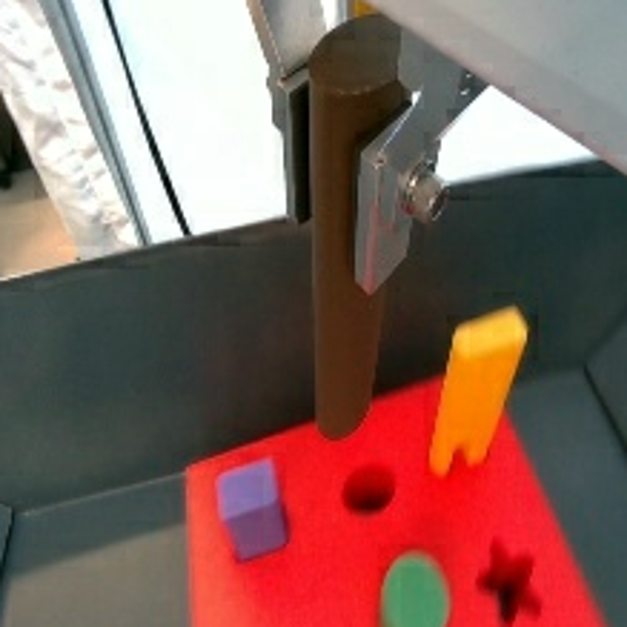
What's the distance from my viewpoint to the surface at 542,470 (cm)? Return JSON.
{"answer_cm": 34.9}
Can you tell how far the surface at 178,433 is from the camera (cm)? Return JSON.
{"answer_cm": 35.1}
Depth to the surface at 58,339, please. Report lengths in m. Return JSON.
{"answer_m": 0.295}
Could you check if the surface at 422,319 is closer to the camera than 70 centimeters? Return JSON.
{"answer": true}
